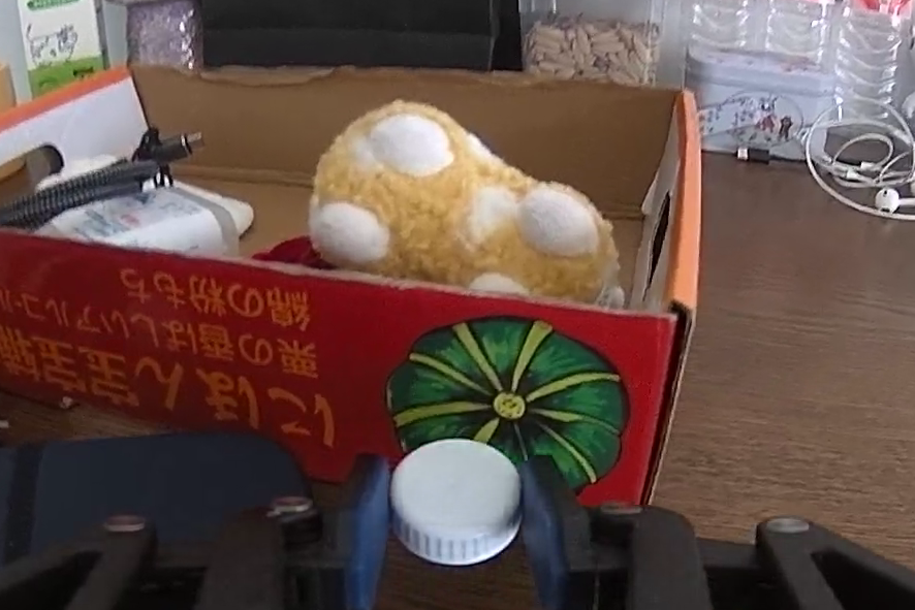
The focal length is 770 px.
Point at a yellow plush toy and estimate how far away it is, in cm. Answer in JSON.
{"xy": [410, 196], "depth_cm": 22.6}
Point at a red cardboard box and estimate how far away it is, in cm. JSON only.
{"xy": [329, 364], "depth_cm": 19.2}
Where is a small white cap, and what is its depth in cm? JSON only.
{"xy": [455, 494], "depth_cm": 12.5}
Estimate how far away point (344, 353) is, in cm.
18.8
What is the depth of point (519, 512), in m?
0.123
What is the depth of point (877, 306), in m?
0.311
